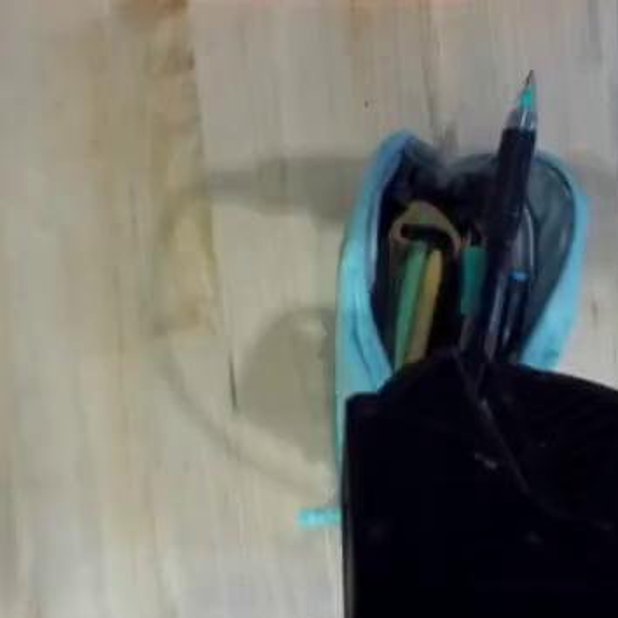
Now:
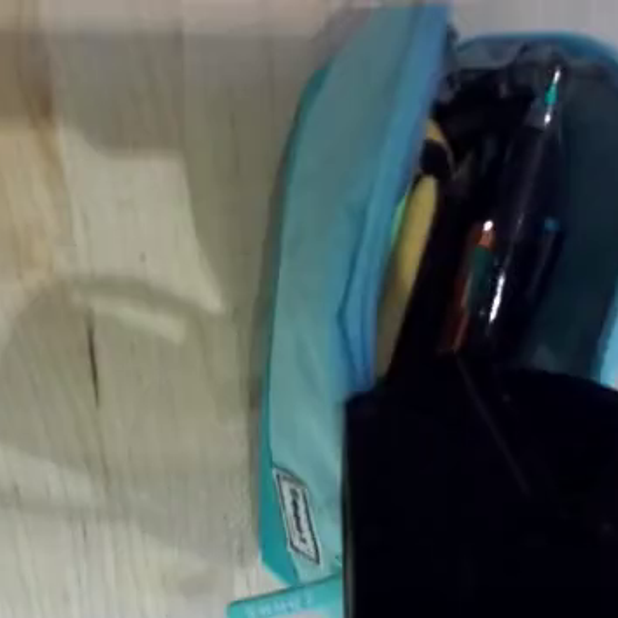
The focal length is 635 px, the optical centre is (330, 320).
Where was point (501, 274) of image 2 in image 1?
[484, 310]
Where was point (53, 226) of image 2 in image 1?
[209, 290]
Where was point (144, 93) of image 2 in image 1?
[262, 207]
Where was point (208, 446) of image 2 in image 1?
[304, 437]
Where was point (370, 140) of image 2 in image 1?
[356, 229]
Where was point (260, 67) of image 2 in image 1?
[333, 184]
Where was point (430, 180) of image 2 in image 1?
[437, 252]
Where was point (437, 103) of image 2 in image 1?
[445, 198]
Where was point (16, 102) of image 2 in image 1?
[190, 218]
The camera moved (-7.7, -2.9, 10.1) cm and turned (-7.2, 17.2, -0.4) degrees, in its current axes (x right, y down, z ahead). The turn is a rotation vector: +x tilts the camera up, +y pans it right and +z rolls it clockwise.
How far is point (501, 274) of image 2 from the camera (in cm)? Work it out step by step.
Match in image 1: (484, 310)
Lens distortion: small
Corrected for the turn = (484, 310) rotated by (7.2, -17.2, 0.4) degrees = (291, 231)
Parallax in x = 291 − 501 = -210 px
Pixels from centre = 291 − 330 = -39 px
Depth = (focal length × move right − pixels from centre × move ahead) ÷ parallax = (635 × (-7.7) − (-39) × 10.1) ÷ (-210) = (-4889.5 − (-393.9)) ÷ (-210) = -4495.6 ÷ (-210) = 21.4 cm
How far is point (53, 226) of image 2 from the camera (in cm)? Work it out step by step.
Match in image 1: (209, 290)
Lens distortion: small
Corrected for the turn = (209, 290) rotated by (7.2, -17.2, 0.4) degrees = (-11, 199)
Parallax in x = -11 − 53 = -64 px
Pixels from centre = -11 − 330 = -341 px
Depth = (focal length × move right − pixels from centre × move ahead) ÷ parallax = (635 × (-7.7) − (-341) × 10.1) ÷ (-64) = (-4889.5 − (-3444.1)) ÷ (-64) = -1445.4 ÷ (-64) = 22.6 cm
